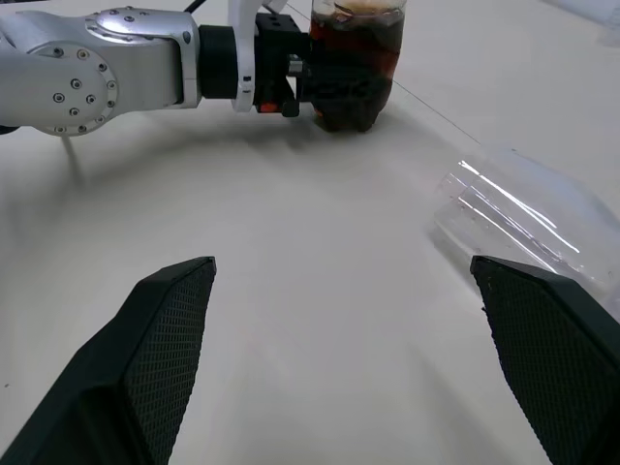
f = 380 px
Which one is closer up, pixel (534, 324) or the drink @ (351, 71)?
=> Pixel (534, 324)
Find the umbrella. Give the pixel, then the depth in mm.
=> Not found
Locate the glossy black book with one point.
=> No glossy black book in view
